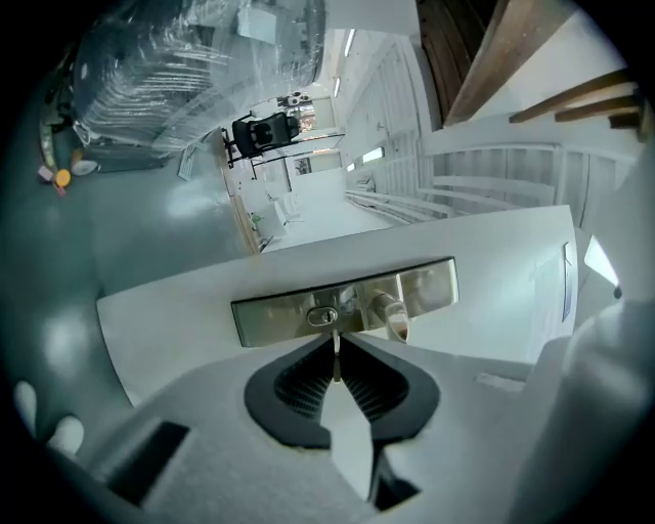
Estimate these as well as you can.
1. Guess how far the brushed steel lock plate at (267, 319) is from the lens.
Around 18.2 centimeters
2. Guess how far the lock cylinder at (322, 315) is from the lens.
Around 18.1 centimeters
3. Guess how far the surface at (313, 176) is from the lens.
Around 468.9 centimeters
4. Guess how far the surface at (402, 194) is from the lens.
Around 243.9 centimeters
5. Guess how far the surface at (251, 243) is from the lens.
Around 207.1 centimeters
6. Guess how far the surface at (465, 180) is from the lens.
Around 113.1 centimeters
